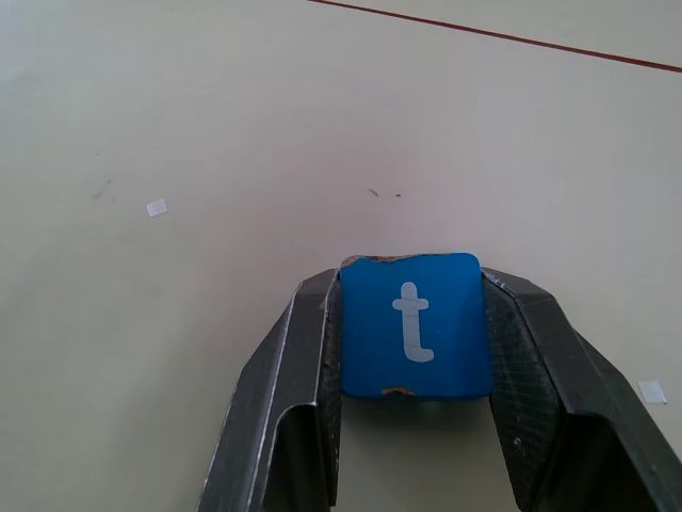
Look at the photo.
<question>What margin of depth does the surface at <120, 431> have over the surface at <523, 419>? Answer in cm. Just the number.</question>
<answer>2.2</answer>
<question>How far off is the surface at <661, 402> from whoever took this picture? Answer in cm. Just the number.</question>
<answer>8.4</answer>
<question>What's the distance from my viewpoint to the surface at <402, 288>? Answer in cm. Just the number.</question>
<answer>9.4</answer>
<question>From the camera, how far is the surface at <649, 395>? Answer in cm. Just the number.</question>
<answer>8.6</answer>
<question>Judging from the image, how far is the surface at <401, 415> from the surface at <402, 288>? Answer in cm. Just the number.</question>
<answer>2.8</answer>
<question>From this vantage point, how far off is the surface at <466, 304>? Answer in cm. Just the number.</question>
<answer>9.2</answer>
